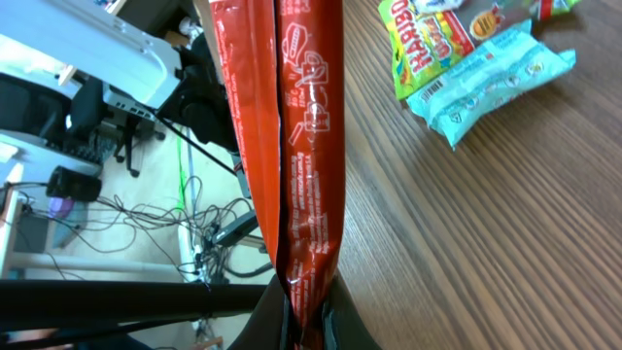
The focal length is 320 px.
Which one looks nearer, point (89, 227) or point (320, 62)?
point (320, 62)

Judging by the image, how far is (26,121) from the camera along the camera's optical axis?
7.873ft

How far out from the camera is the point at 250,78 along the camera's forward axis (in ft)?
0.210

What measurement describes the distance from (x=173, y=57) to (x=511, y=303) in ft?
1.292

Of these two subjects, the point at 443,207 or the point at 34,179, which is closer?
the point at 443,207

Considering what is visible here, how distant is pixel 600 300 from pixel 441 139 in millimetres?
176

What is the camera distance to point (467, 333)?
26.3 cm

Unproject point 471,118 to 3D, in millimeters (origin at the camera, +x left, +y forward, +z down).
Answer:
(-148, 282, -51)

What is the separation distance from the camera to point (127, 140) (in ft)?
8.504

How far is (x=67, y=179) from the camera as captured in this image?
2690mm

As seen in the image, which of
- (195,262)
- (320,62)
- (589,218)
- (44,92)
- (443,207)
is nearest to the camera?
(320,62)

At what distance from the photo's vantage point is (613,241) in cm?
22.7

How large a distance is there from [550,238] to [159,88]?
380mm

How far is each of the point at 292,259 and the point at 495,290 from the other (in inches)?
10.17

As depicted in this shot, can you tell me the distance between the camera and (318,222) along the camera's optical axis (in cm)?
6.9

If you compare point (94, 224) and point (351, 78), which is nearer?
point (351, 78)

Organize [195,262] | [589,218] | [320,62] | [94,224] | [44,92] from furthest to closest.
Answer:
[94,224] > [44,92] > [195,262] > [589,218] > [320,62]

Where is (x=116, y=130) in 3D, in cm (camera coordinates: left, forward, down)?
(155.2, 253.3, -35.2)

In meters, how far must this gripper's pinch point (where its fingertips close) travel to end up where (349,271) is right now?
0.262

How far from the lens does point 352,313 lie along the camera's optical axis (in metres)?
0.068

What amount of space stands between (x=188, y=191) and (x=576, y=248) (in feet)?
6.670

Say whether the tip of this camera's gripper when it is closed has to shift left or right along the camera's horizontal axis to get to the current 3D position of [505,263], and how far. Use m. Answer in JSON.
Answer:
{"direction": "right", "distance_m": 0.166}

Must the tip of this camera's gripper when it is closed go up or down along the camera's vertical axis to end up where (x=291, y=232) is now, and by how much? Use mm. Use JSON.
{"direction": "up", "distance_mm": 22}

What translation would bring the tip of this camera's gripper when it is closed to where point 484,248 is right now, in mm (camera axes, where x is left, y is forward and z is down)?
(-155, 179, 30)

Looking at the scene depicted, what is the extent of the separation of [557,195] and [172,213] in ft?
6.942

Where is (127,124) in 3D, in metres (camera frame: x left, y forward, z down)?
(1.503, 2.616, -0.412)

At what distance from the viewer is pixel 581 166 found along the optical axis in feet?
0.821
